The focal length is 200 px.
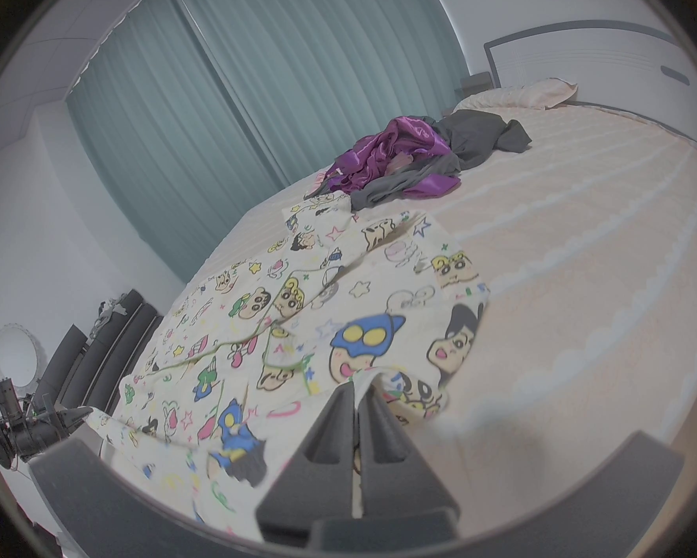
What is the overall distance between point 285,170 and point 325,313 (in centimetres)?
158.1

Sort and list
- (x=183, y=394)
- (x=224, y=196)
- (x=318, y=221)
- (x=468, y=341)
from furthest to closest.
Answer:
(x=224, y=196) → (x=318, y=221) → (x=183, y=394) → (x=468, y=341)

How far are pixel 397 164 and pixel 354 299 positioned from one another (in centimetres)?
26.5

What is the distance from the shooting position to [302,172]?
146.1 cm

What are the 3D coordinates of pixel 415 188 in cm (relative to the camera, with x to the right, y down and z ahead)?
(10.4, -14.0, 29.2)

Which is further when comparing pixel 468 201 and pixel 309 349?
pixel 468 201

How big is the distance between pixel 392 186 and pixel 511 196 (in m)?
0.18

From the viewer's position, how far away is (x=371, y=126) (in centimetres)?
130.2

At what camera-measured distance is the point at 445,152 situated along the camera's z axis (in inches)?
10.29

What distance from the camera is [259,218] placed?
82.2cm

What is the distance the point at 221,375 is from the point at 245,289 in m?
0.17

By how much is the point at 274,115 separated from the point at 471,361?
1733mm

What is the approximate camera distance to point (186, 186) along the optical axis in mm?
1395

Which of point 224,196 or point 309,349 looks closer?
point 309,349

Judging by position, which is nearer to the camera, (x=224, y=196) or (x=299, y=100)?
(x=299, y=100)

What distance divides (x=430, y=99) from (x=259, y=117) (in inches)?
51.63

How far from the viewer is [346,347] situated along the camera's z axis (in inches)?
4.84

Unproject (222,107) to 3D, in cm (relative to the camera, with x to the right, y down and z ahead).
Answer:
(-93.9, -126.5, 107.4)

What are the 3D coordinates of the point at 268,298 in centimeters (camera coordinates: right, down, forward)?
(-10.7, 2.5, 26.2)

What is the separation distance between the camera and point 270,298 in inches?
10.24

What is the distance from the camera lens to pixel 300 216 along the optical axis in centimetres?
38.1

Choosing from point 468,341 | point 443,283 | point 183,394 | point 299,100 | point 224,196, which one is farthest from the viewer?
point 224,196

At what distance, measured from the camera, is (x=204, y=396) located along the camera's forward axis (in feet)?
0.57
